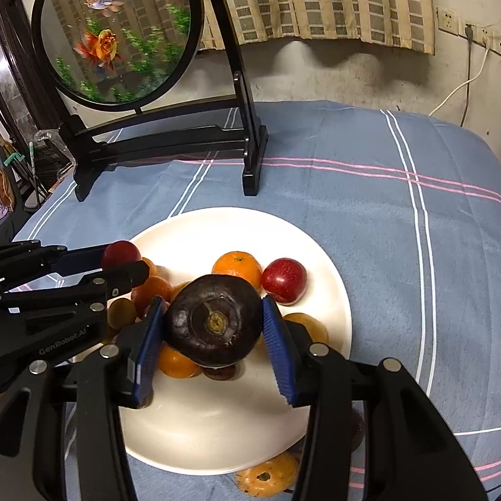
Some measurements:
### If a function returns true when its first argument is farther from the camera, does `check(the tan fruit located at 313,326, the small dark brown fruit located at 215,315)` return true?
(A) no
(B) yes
B

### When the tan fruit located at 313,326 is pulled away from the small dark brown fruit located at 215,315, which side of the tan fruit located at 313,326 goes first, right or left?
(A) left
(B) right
B

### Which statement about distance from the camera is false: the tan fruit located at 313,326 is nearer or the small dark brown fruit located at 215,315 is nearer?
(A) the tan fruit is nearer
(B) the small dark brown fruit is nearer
A

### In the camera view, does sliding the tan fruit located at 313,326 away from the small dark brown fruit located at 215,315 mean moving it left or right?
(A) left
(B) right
B

